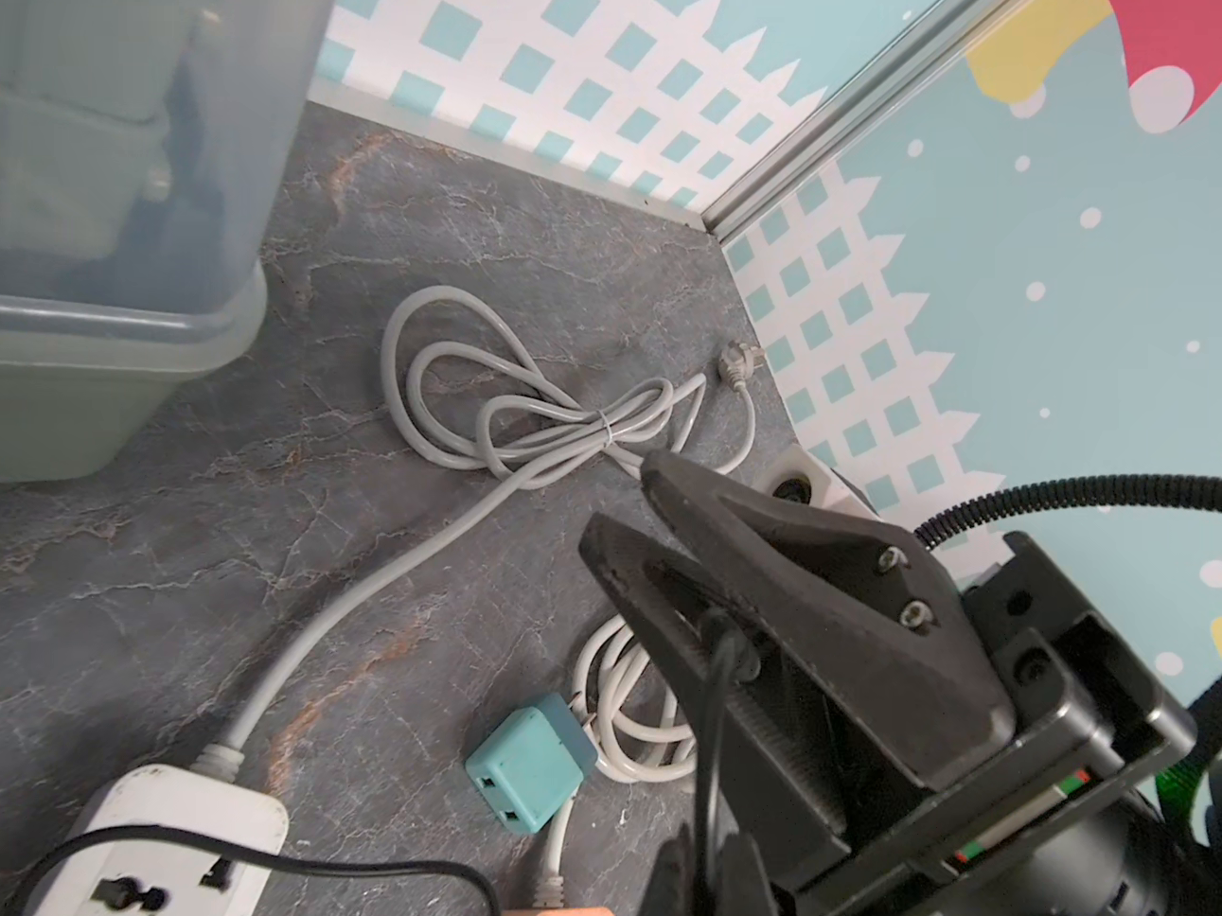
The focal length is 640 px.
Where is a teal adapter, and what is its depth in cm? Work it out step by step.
Location: (533, 762)
Edges: (498, 727), (569, 798)
Size in the image = √((569 − 498)² + (798 − 727)²) = 100 px
Actual size ≈ 4.5 cm
Depth = focal length × actual size ÷ size in the image = 640 × 4.5 ÷ 100 = 28.8 cm
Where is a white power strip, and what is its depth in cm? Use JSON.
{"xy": [141, 915], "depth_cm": 17.4}
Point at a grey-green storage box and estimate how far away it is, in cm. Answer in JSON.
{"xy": [41, 138], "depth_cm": 12.1}
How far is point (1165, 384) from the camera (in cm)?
52.9
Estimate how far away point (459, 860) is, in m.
0.27
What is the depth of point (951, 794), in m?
0.12
